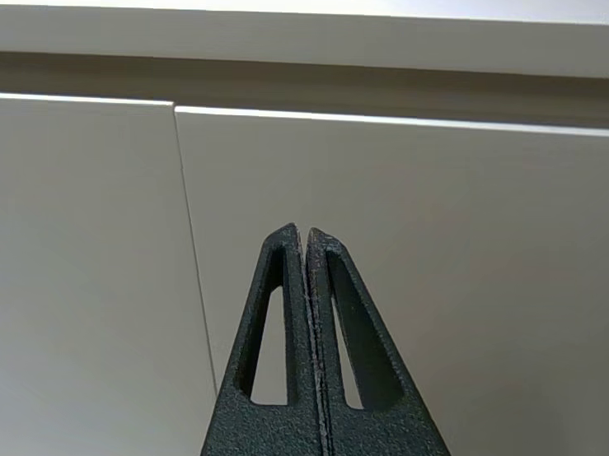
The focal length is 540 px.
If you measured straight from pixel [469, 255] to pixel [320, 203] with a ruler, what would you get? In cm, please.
About 9.5 cm, straight-line.
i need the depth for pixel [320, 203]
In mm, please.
309 mm or so.
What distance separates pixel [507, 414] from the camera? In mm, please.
Close to 431 mm.
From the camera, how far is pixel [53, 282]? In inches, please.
Roughly 14.8 in from the viewpoint.
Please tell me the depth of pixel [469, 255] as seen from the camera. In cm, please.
Its depth is about 32.5 cm.
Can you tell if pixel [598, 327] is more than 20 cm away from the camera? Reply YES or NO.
YES
